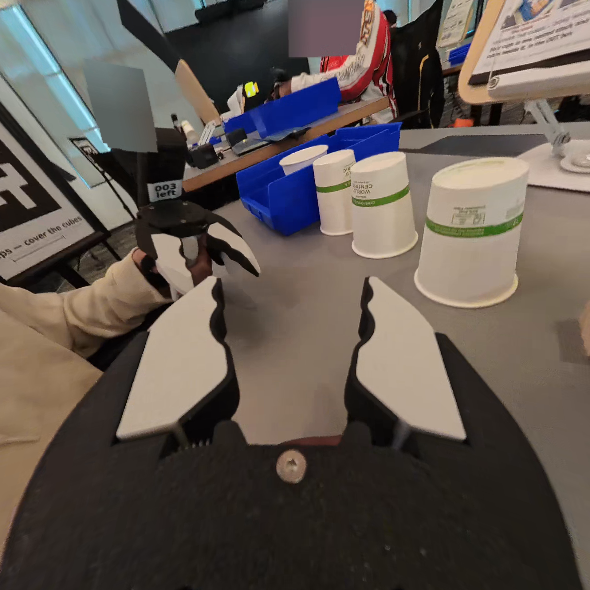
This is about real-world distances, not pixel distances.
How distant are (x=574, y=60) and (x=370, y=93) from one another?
0.997 metres

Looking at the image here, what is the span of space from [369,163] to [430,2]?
700.3 centimetres

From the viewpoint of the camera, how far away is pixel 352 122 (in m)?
0.874

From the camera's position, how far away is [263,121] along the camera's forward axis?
85.4cm

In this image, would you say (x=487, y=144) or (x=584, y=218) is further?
(x=487, y=144)

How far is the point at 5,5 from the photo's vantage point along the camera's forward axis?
3009mm

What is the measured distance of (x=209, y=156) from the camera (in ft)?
2.729

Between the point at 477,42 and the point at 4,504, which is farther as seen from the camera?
the point at 477,42

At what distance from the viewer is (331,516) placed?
0.043 meters

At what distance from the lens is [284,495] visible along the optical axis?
45mm

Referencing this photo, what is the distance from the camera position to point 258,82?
10.963 ft

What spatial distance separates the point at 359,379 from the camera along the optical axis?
0.072 metres

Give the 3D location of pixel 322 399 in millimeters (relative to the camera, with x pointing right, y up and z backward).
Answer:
(23, -87, -207)

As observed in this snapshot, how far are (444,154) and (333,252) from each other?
1.344 ft

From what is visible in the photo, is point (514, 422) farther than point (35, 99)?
No

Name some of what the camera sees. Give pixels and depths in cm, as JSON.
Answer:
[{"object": "grey table", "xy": [303, 319], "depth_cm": 28.6}, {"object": "upright white cup", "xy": [303, 158], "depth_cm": 42.6}, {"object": "blue bin", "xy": [287, 204], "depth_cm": 43.1}, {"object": "printed sheet", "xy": [526, 48], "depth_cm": 29.7}]

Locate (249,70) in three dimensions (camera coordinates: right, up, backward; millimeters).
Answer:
(-595, 2944, -3251)

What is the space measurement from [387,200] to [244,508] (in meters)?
0.310
